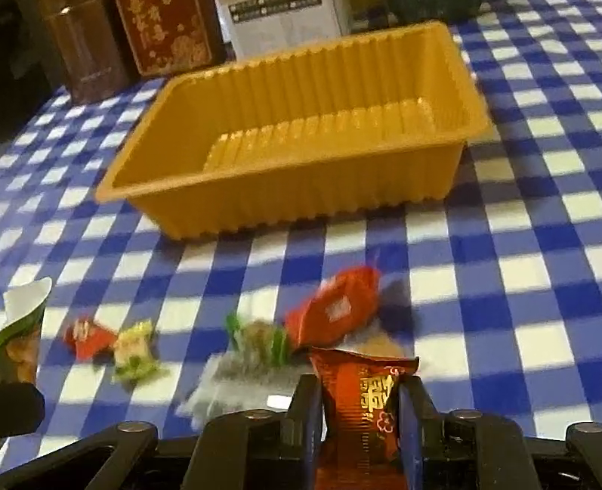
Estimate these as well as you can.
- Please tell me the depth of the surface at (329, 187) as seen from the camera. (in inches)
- 15.0in
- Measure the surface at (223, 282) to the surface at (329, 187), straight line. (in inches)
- 3.8in
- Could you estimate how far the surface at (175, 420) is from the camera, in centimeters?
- 30.1cm
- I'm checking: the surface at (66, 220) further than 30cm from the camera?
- yep
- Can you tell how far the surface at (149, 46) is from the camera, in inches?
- 27.7in
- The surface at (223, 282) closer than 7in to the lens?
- nope
